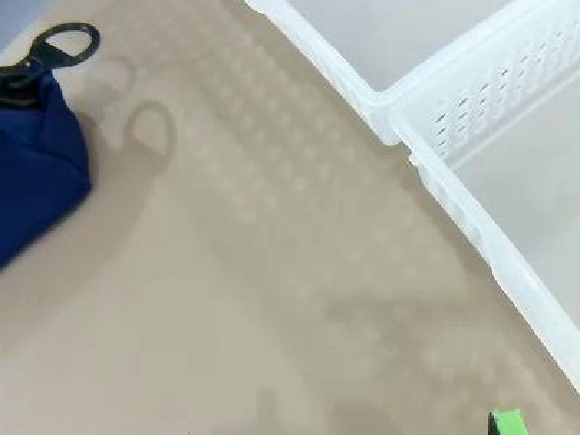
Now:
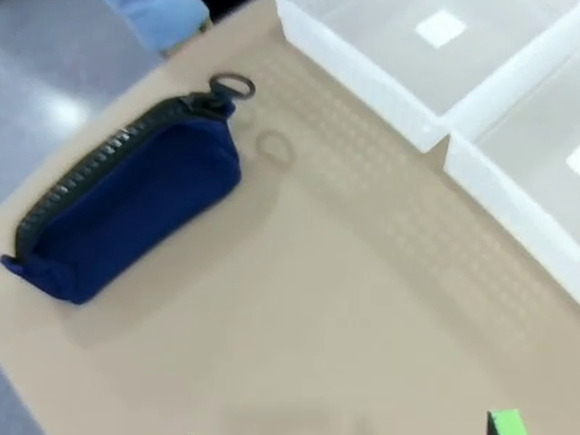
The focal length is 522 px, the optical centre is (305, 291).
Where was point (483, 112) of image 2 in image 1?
[496, 78]
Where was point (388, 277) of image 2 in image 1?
[289, 371]
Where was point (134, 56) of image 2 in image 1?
out of view
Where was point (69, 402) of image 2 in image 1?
out of view
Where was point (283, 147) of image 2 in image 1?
[162, 130]
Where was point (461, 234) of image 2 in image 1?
[434, 307]
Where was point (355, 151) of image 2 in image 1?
[270, 138]
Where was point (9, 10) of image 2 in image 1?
out of view
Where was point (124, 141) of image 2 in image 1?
out of view
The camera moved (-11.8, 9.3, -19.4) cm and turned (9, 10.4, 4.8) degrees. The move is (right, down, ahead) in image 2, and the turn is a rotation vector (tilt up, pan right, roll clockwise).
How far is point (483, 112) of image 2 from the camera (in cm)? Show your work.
Match in image 1: (496, 78)
Lens distortion: too large to triangulate
Depth ~ 42.0 cm
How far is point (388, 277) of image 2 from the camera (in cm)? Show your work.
Match in image 1: (289, 371)
Lens distortion: small
With the camera's turn undone = (289, 371) rotated by (-9, -10.4, -4.8) degrees = (201, 466)
Shift in y = 466 - 277 = 189 px
Pixels from centre = 466 - 291 = 175 px
Depth = (focal length * move down - pixels from centre * move ahead) / shift = (522 * 9.3 - 175 * (-19.4)) / 189 = (4854.6 - (-3395)) / 189 = 8249.6 / 189 = 43.6 cm
